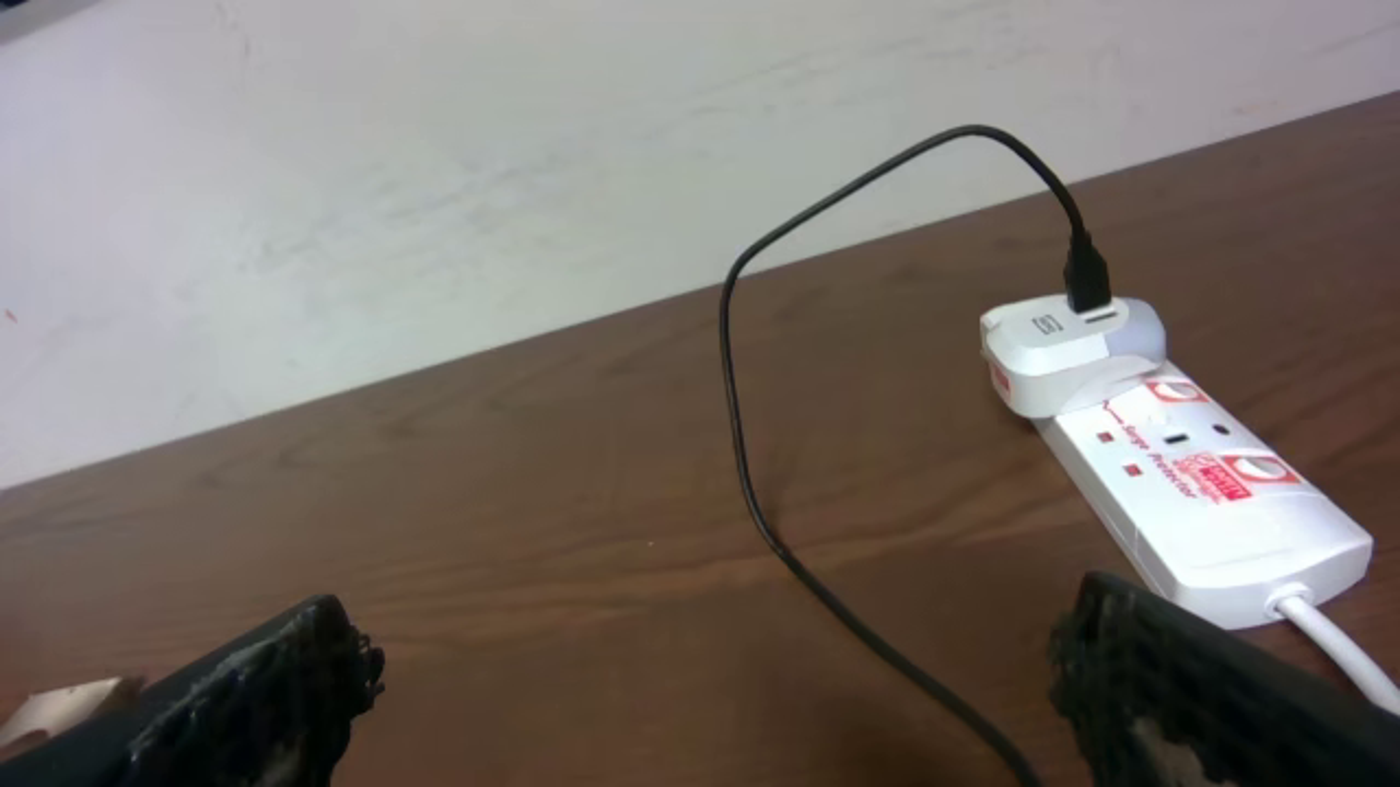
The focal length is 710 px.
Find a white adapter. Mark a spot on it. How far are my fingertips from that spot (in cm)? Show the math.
Where the fingertips would meet: at (692, 650), depth ≈ 9.5 cm
White adapter: at (1066, 357), depth ≈ 30.1 cm
Ahead = object depth - fingertip depth = 30.1 - 9.5 = 20.6 cm
Right of the fingertips ≈ 15.9 cm
Down from the fingertips ≈ -4.8 cm
Distance = √(ahead² + right² + down²) = √(20.6² + 15.9² + (-4.8)²) = 26.5 cm
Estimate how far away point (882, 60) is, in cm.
50.7
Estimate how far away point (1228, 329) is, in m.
0.358
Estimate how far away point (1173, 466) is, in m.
0.270
